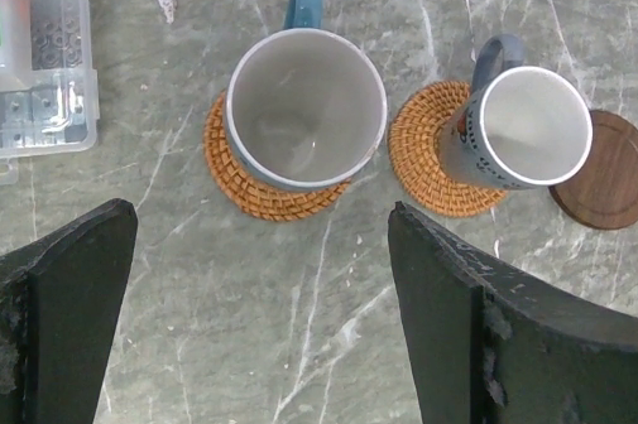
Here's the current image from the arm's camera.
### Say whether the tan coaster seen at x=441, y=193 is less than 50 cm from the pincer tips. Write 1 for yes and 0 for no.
1

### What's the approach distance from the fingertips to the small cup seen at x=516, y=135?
15 cm

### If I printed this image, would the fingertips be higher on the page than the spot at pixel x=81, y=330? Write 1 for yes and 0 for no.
1

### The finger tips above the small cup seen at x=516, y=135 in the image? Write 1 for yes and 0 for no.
0

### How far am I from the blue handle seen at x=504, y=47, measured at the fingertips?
24 cm

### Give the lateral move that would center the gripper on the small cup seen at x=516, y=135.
right 16 cm

